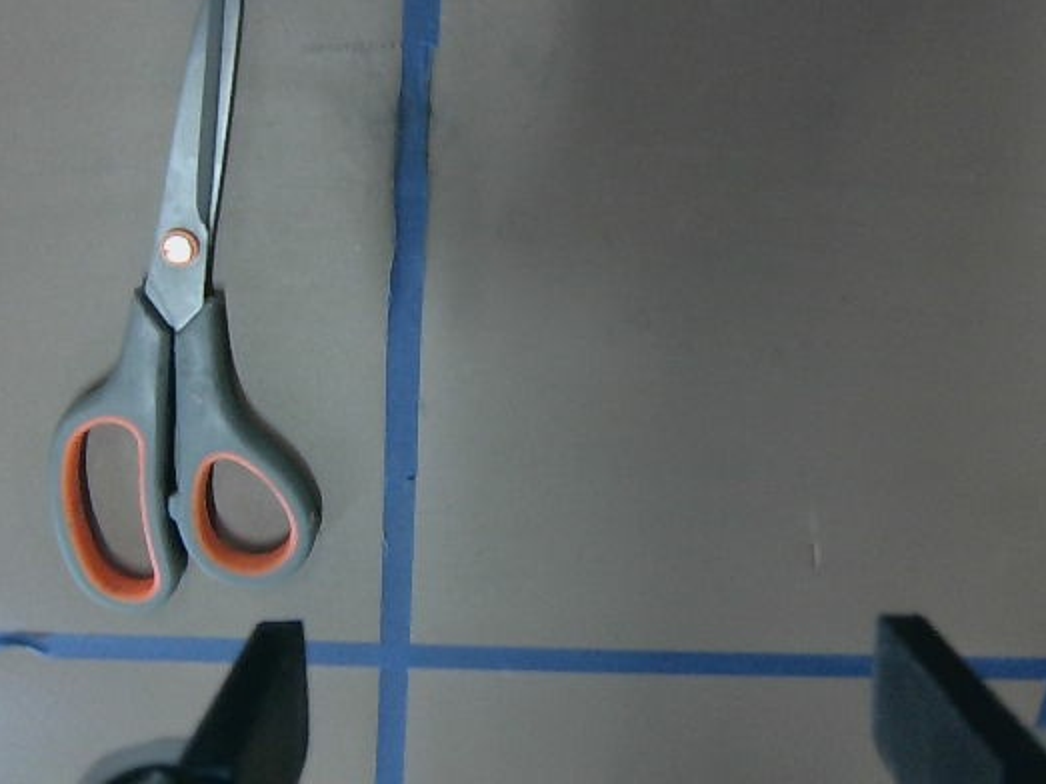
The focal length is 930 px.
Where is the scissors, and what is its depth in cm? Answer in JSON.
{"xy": [171, 393], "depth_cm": 27.7}
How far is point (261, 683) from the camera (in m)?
0.123
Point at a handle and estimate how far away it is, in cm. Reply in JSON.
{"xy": [131, 403], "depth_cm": 27.4}
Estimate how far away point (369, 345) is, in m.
0.280
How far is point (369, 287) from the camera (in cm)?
27.4
